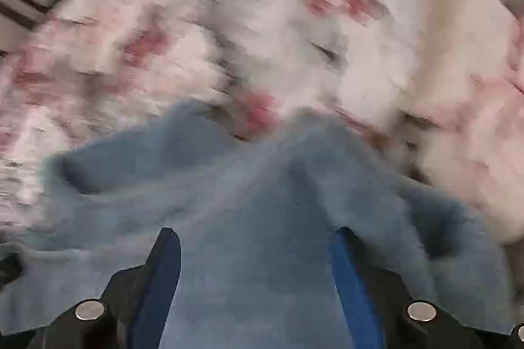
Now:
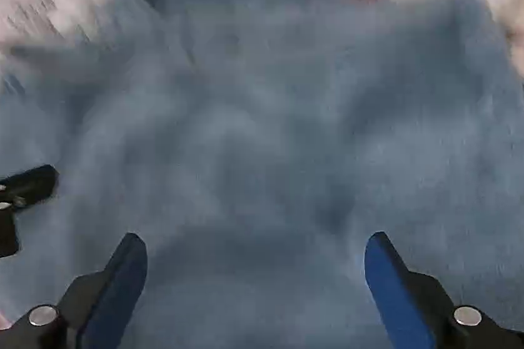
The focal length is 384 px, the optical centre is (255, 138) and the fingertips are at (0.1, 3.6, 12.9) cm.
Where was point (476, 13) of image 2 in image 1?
[323, 143]
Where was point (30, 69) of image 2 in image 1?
[8, 248]
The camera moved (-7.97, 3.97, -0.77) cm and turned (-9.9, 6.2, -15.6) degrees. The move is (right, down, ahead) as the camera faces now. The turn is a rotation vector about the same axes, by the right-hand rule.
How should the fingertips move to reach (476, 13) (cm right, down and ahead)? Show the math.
Same point in image 1: (323, 143)
Lens distortion: too large to triangulate
Depth by eye ≈ 13.8 cm
Right of the camera ≈ 9.4 cm
Down from the camera ≈ -5.3 cm
From the fingertips = (right, down, depth) - fingertips = (9.4, -5.3, 13.8) - (0.1, 3.6, 12.9) = (9.3, -8.9, 0.9) cm
Between the fingers? no
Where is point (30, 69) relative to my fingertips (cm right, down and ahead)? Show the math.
Same point in image 1: (8, 248)
Lens distortion: too large to triangulate
Depth by eye ≈ 25.4 cm
Right of the camera ≈ -17.1 cm
Down from the camera ≈ -5.3 cm
From the fingertips = (right, down, depth) - fingertips = (-17.1, -5.3, 25.4) - (0.1, 3.6, 12.9) = (-17.2, -8.9, 12.5) cm
Between the fingers? no
